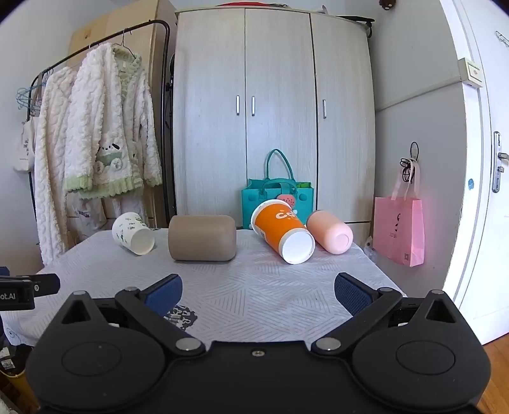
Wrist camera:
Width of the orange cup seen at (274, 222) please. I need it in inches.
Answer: I'd put it at 2.5 in.
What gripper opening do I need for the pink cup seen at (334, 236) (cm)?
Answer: It's about 5.5 cm across.
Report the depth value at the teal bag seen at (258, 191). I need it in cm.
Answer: Depth: 93.0 cm.
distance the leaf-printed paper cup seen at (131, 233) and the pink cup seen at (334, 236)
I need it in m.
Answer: About 0.355 m apart.
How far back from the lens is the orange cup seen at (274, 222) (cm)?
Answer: 40.4 cm from the camera.
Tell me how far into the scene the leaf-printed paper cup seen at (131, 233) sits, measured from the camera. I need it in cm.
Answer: 37.6 cm from the camera.
